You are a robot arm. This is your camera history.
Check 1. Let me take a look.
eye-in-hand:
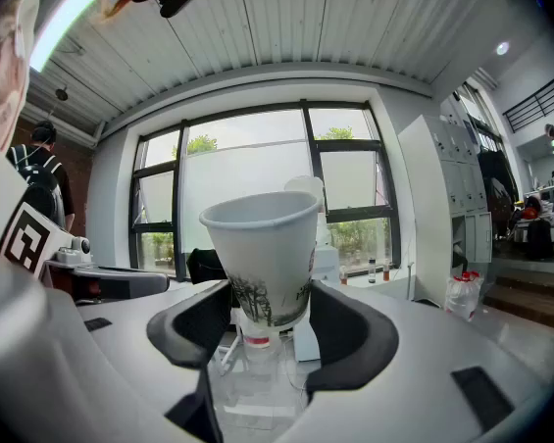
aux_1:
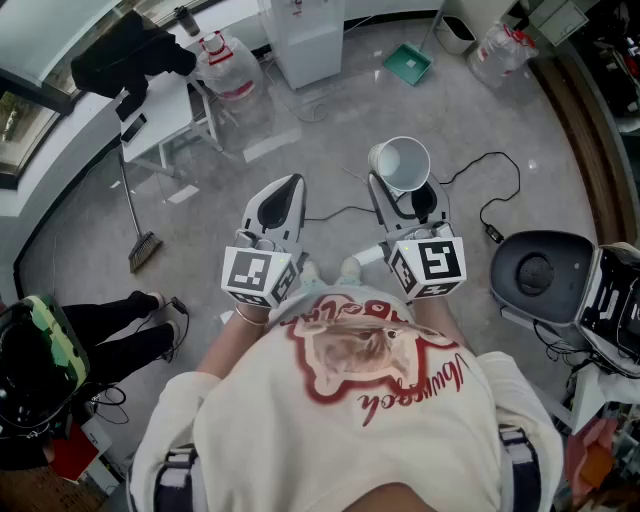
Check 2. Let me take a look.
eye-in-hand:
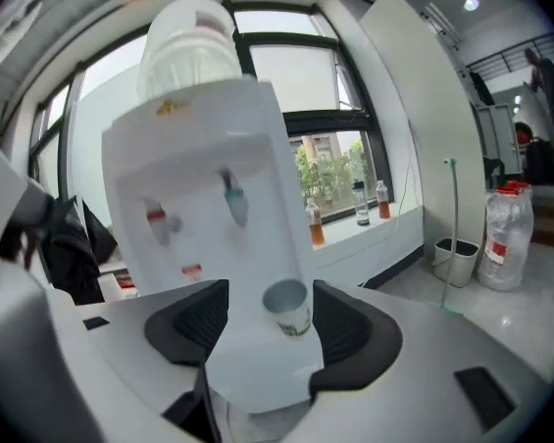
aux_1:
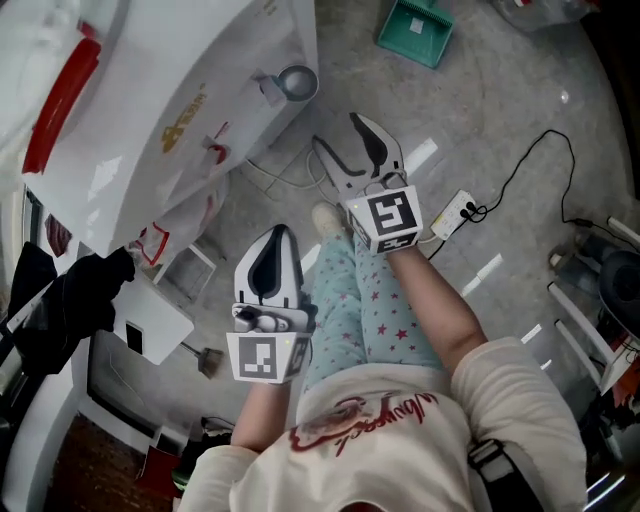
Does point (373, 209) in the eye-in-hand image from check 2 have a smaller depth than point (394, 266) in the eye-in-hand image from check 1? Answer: yes
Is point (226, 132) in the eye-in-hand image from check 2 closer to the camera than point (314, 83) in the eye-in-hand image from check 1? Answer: yes
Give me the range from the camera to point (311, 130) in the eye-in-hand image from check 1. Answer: around 1.55 metres
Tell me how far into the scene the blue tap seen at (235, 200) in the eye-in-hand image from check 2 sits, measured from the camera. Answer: around 0.17 metres
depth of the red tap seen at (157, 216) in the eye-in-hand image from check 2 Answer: around 0.16 metres
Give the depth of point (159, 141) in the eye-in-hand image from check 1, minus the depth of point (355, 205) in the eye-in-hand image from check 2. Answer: 1.01 metres
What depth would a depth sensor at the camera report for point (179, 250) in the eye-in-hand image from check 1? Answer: around 1.59 metres
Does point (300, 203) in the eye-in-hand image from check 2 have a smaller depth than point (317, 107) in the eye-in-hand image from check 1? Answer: yes
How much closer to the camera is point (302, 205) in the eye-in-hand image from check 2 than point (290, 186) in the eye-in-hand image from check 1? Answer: 0.77 metres
